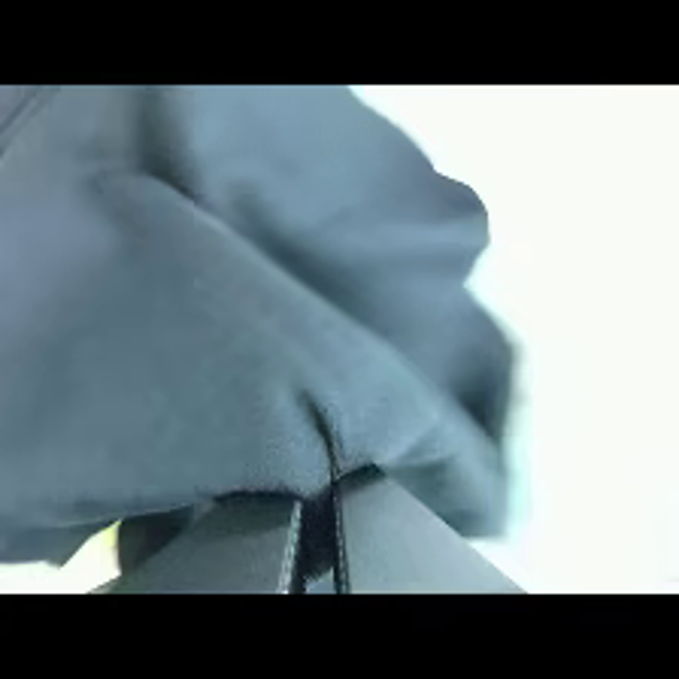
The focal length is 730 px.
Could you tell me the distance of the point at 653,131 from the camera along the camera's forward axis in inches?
12.86

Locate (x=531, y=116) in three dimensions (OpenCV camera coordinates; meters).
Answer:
(0.090, -0.099, 0.306)

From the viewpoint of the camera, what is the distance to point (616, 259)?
13.18 inches

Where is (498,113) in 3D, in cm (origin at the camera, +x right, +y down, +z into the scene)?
(7.7, -10.0, 30.7)

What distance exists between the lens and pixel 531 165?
312mm

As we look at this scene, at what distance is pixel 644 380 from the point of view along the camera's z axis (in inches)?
13.83

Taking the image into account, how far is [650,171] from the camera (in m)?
0.33

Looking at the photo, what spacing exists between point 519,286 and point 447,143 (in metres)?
0.07

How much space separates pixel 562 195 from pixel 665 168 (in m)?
0.05

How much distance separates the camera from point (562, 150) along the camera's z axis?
0.31m

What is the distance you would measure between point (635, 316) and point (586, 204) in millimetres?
60

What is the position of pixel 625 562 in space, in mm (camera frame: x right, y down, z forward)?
(155, 106, 366)

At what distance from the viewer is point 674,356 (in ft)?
1.16

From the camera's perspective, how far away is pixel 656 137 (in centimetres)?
32.8

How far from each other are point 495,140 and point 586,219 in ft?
0.19

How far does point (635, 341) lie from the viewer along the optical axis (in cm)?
34.6

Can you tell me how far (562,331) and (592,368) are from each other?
0.03 m

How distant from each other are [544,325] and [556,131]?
8.5 cm
